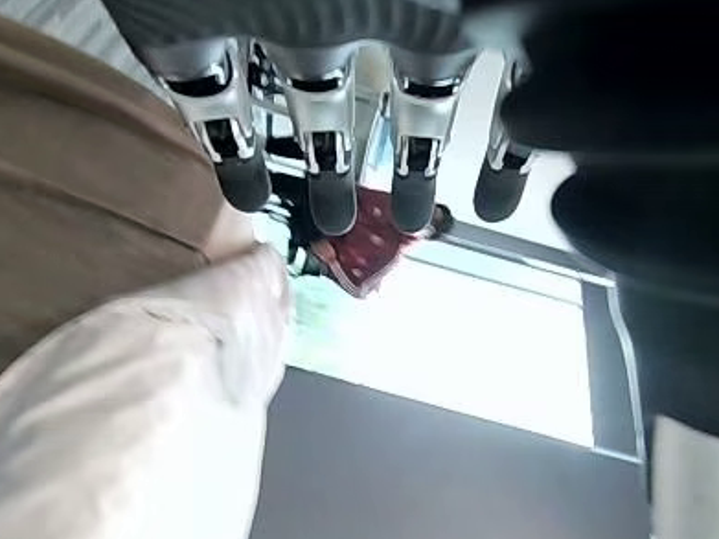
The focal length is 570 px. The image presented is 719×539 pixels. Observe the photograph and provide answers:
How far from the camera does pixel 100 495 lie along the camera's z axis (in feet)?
1.448

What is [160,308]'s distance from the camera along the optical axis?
0.541 m

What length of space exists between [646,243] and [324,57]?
66 mm

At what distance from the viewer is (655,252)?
58 mm

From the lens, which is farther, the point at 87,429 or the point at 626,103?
the point at 87,429

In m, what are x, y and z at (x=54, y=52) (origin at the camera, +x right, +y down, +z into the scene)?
(-0.353, -0.248, 0.740)

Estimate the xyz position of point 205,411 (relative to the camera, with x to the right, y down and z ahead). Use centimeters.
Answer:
(-14.7, 13.5, 54.5)

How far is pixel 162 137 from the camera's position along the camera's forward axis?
0.724m

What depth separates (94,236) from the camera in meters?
0.625

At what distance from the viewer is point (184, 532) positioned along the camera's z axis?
21.06 inches

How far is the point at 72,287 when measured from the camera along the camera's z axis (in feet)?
1.927

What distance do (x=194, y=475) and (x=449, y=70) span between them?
507 mm

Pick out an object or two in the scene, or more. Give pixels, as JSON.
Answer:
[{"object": "duvet", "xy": [52, 499]}]

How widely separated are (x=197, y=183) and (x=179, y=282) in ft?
0.549

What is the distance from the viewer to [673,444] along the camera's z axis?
2.80 inches

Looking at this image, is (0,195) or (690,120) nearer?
(690,120)

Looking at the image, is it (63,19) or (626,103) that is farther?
(63,19)

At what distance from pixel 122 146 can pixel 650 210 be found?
0.736 metres
